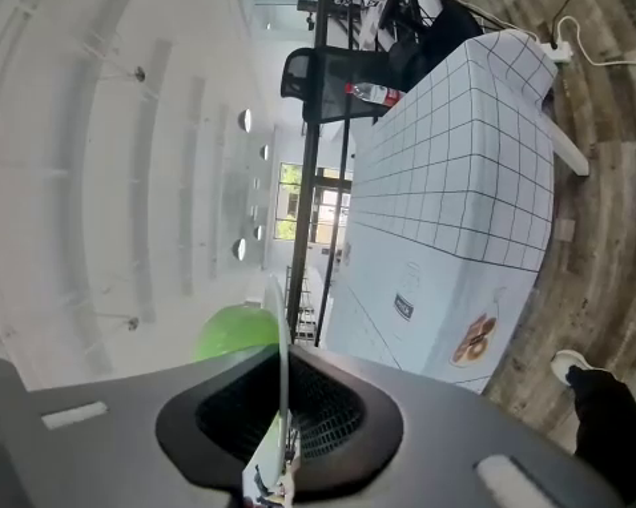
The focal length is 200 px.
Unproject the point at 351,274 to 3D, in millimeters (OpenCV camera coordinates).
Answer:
(157, 96, 940)

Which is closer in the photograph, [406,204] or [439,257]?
[439,257]

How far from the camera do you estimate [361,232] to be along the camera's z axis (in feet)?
2.85

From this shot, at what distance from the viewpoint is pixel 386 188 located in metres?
0.66

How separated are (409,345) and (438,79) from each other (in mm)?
634

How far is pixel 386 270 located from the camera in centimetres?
62.0

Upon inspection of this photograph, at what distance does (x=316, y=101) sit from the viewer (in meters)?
0.86

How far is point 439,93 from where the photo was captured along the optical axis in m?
0.36

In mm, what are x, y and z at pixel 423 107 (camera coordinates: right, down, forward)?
(288, -374, 432)

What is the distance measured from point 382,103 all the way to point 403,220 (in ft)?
1.52

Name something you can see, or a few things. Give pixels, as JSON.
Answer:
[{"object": "vegetable", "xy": [236, 333]}]

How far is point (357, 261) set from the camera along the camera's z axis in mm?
884

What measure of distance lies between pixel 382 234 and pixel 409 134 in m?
0.32

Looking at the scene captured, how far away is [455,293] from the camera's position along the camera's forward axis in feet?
1.12

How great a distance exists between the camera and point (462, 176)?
1.096ft

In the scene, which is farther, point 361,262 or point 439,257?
point 361,262

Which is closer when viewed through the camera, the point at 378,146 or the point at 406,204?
the point at 406,204

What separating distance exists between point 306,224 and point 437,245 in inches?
33.48
